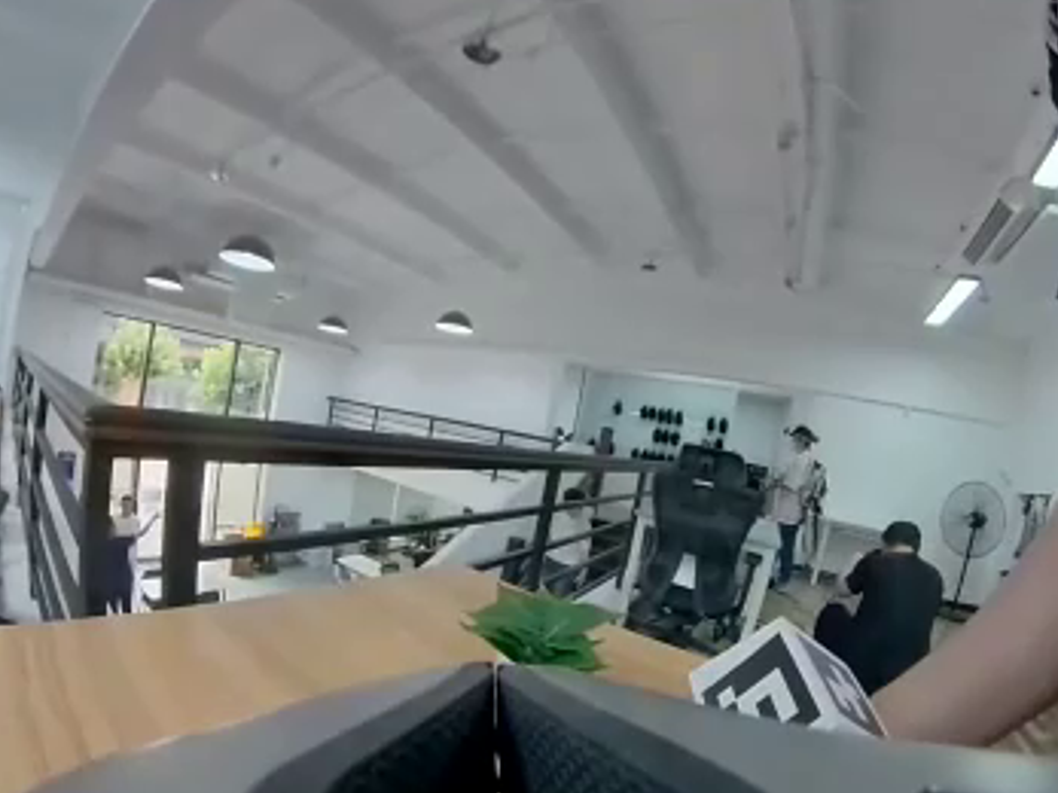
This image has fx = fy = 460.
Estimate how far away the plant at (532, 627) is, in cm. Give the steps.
Real size ~ 14.8 cm
Endpoints: (472, 615), (600, 642)
Apparent size = sqrt((600 - 472)**2 + (642 - 615)**2) = 131 px
Depth = focal length * real size / apparent size = 460 * 14.8 / 131 = 52.0 cm
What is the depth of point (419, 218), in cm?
565.7
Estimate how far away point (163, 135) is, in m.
3.84
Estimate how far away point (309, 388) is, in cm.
684.9
